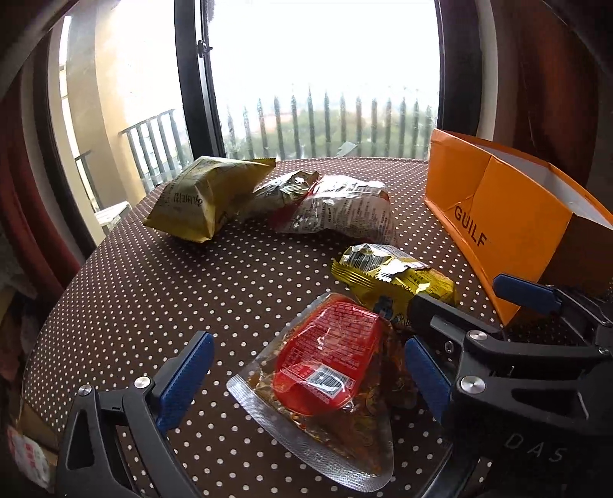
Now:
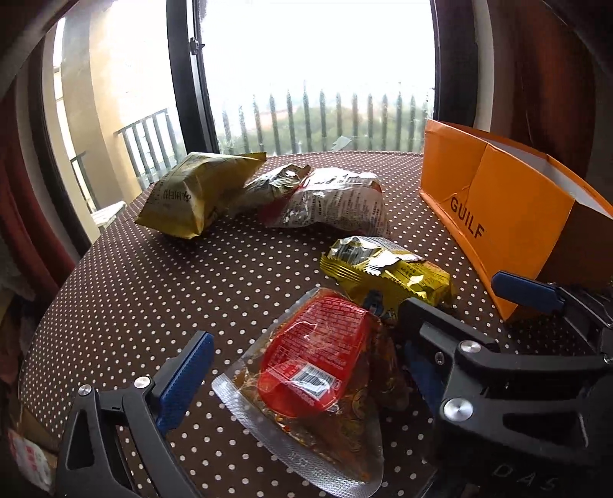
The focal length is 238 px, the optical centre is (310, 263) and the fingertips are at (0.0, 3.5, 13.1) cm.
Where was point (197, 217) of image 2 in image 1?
[209, 221]
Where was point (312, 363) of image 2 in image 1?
[326, 364]
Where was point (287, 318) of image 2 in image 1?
[299, 321]
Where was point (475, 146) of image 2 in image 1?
[479, 157]
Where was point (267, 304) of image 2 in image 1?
[279, 308]
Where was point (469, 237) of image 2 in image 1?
[472, 245]
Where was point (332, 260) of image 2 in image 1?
[344, 266]
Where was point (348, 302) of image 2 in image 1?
[359, 307]
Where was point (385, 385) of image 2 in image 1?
[395, 385]
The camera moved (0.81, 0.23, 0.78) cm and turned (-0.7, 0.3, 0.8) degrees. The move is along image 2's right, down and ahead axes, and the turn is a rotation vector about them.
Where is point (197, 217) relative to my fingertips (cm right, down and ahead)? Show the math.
Match in image 1: (209, 221)
Lens distortion: too large to triangulate
Depth ~ 22.3 cm
Right of the camera ~ -11.6 cm
Down from the camera ~ -4.8 cm
From the fingertips = (right, down, depth) - fingertips = (-11.6, -4.8, 22.3) - (0.0, 3.5, 13.1) = (-11.6, -8.3, 9.2) cm
Is that point where the fingertips would close? no
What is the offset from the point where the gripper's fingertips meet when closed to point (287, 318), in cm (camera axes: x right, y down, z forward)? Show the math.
Match in image 1: (299, 321)
Lens distortion: small
Corrected for the turn = (299, 321) rotated by (0.7, -0.3, -0.8) degrees = (299, 318)
Shift in x = 299 - 287 = 12 px
Pixels from centre = 299 - 310 = -11 px
Depth = (focal length * move right - pixels from centre * move ahead) / shift = (238 * 0.81 - (-11) * 0.78) / 12 = (192.78 - (-8.58)) / 12 = 201.36 / 12 = 16.8 cm
Right of the camera = (x - centre x) * depth / focal length = (287 - 310) * 16.8 / 238 = -1.6 cm
Down from the camera = (y - centre y) * depth / focal length = (318 - 263) * 16.8 / 238 = 3.9 cm
From the fingertips = (right, down, depth) - fingertips = (-1.6, 3.9, 16.8) - (0.0, 3.5, 13.1) = (-1.6, 0.4, 3.7) cm
Is that point where the fingertips would close? no
